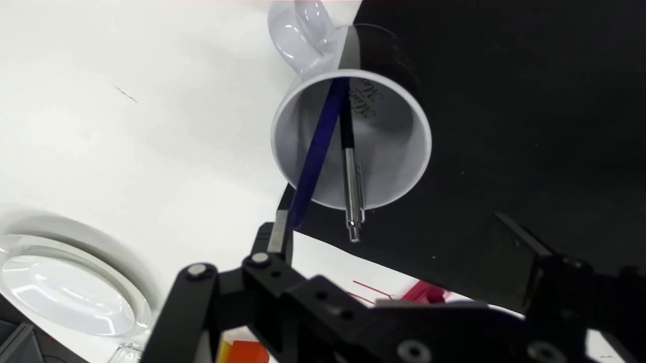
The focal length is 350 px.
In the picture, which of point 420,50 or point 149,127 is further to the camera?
point 149,127

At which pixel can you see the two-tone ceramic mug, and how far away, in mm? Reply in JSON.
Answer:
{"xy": [386, 141], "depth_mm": 255}

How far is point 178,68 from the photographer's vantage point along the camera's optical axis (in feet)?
0.94

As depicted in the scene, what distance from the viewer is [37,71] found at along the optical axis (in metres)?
0.31

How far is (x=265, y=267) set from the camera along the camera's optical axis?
10.9cm

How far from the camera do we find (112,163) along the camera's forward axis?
360mm

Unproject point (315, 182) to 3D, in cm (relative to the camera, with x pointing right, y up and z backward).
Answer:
(-0.1, -0.1, -20.9)

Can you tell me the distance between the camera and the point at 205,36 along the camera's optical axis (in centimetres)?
26.6

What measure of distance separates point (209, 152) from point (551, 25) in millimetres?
289

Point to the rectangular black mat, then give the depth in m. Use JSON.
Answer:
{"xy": [504, 126], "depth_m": 0.272}

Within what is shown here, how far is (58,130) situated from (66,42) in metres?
0.10

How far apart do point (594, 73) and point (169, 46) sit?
31.3 centimetres

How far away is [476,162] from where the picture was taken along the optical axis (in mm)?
294

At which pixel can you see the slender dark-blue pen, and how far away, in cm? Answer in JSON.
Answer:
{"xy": [318, 146], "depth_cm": 21.0}

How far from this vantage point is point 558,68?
0.791ft

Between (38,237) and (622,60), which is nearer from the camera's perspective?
(622,60)

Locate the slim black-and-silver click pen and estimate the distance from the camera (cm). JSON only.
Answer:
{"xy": [351, 177], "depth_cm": 21.2}

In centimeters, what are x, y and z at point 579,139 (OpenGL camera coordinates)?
(20.4, 3.2, -27.0)

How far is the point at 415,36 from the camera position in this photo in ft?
0.80

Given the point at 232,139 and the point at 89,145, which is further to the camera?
the point at 89,145

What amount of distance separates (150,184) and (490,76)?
33.7cm
